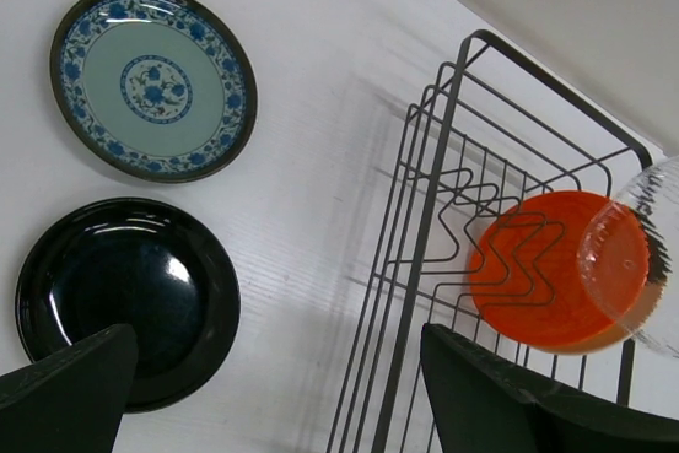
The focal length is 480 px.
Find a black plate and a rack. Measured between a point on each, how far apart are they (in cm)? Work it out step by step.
Black plate: pixel (138, 263), depth ~ 34.7 cm
Rack: pixel (468, 165), depth ~ 50.6 cm
Difference in the image plane ~ 31.7 cm
Depth difference = 50.6 - 34.7 = 15.9 cm
Total distance = sqrt(difference in the image plane**2 + depth difference**2) = sqrt(31.7**2 + 15.9**2) = 35.5 cm
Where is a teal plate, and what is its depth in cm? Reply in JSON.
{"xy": [155, 85], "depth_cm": 36.3}
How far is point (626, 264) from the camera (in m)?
0.39
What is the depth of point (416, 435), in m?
0.45
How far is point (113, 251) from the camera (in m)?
0.34
